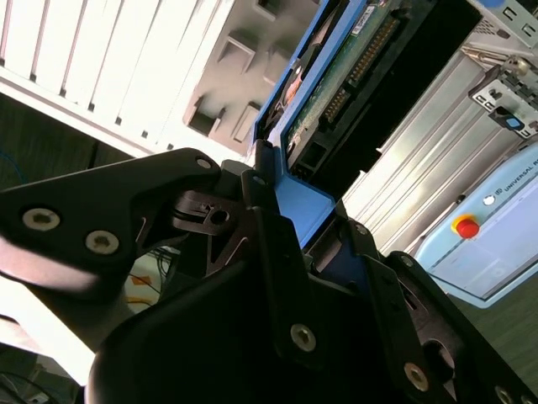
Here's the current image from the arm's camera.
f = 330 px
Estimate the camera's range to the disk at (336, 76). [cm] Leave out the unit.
13.1
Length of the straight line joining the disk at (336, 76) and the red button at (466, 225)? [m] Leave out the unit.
0.453
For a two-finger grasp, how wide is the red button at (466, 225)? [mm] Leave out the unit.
36
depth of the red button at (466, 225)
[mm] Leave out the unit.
488
